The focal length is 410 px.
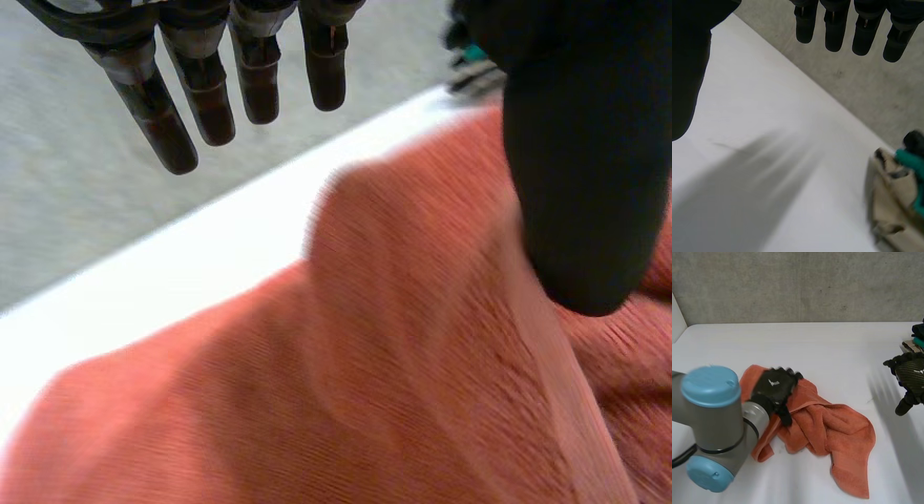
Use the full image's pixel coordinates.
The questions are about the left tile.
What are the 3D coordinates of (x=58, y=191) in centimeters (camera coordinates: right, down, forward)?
(-38.5, -8.8, 56.4)

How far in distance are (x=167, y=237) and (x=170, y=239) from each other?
0.076 feet

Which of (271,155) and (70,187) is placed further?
(271,155)

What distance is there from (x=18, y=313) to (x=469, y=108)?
678 millimetres

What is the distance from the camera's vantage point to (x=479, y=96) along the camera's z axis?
635 mm

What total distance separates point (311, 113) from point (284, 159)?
10.1 cm

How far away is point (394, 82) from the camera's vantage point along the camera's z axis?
2.810 feet

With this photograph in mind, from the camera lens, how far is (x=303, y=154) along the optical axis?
764 millimetres

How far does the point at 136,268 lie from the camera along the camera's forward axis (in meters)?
0.51

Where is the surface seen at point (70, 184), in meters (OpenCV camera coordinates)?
(-0.372, -0.100, 0.571)

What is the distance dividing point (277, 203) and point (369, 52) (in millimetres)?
457

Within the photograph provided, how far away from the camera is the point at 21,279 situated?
1.836 feet

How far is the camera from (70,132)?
1.835ft

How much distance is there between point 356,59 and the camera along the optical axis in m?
0.79

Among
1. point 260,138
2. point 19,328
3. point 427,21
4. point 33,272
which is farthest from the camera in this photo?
point 427,21

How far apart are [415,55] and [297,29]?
28.4cm

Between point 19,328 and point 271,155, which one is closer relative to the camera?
point 19,328

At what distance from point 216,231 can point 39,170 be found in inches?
10.36

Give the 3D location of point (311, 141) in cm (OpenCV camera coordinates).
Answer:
(-4.6, -21.5, 77.2)

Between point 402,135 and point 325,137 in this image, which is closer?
point 402,135

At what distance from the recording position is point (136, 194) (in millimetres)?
621

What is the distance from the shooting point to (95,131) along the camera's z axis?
0.58 metres

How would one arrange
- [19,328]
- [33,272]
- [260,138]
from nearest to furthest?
[19,328] → [33,272] → [260,138]
